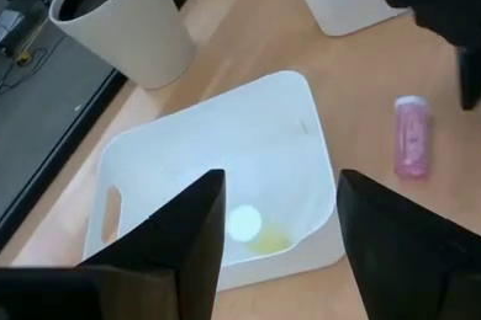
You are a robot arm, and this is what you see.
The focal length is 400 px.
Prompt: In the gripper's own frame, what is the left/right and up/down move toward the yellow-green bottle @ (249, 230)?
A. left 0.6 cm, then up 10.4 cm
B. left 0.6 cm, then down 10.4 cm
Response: B. left 0.6 cm, then down 10.4 cm

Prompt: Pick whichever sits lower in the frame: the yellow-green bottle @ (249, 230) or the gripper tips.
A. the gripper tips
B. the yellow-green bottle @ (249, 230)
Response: B. the yellow-green bottle @ (249, 230)

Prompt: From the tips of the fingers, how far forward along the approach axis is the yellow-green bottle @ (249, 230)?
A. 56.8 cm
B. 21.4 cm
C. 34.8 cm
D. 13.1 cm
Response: D. 13.1 cm

